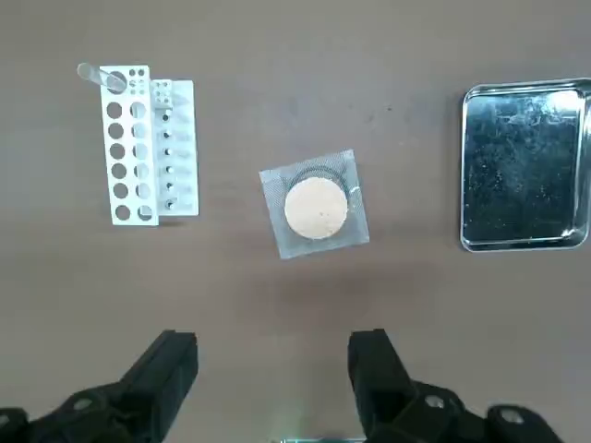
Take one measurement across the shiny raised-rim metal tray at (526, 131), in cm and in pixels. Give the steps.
Actual size: about 26.4 cm
Opposite edges: (524, 248), (527, 83)
Size in pixels = sqrt((527 - 524)^2 + (248 - 83)^2) = 165 px
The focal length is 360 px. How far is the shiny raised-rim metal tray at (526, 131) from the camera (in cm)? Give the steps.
Depth = focal length * actual size / size in pixels = 360 * 26.4 / 165 = 57.6 cm
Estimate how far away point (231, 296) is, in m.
0.638
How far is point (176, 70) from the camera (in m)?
0.571
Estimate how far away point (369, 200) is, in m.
0.596
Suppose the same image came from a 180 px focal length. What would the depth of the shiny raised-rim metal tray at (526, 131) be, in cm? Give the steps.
Depth = focal length * actual size / size in pixels = 180 * 26.4 / 165 = 28.8 cm
